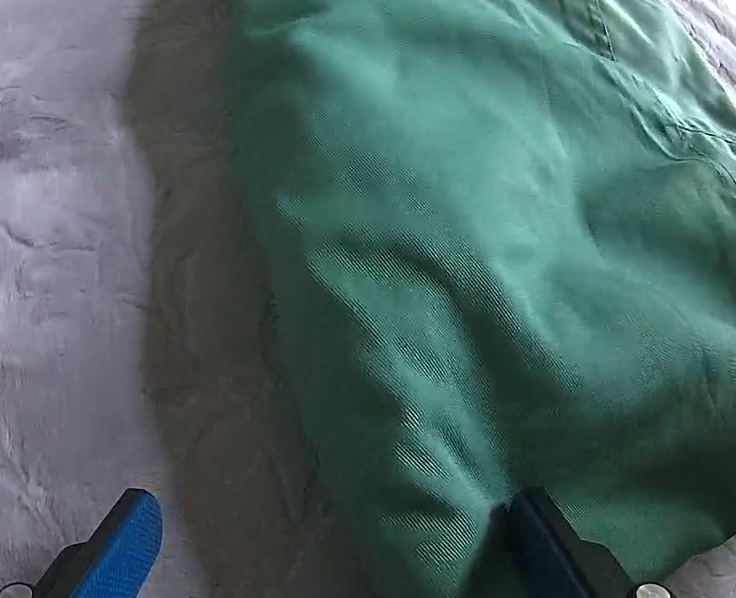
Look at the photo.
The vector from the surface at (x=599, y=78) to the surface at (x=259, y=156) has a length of 14.8 cm.
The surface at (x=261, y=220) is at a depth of 14.0 cm.
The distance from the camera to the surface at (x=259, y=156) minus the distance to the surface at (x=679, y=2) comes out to -18.5 cm.
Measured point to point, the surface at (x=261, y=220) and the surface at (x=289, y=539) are 9.5 cm apart.
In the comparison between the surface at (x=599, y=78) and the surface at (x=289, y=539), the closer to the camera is the surface at (x=289, y=539).
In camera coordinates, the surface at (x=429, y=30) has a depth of 16.6 cm.
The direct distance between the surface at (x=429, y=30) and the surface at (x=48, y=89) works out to 16.5 cm.
